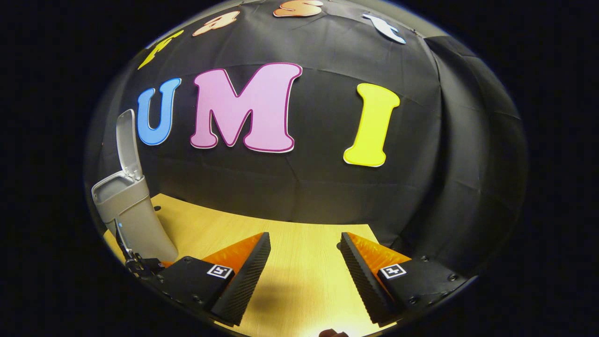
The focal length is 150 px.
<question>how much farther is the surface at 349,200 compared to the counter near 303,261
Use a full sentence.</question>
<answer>Compared with the counter near 303,261, the surface at 349,200 is farther from the lens by 0.152 m.</answer>
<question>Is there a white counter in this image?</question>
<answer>no</answer>
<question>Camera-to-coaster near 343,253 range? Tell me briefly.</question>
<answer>I can't see the coaster here.</answer>
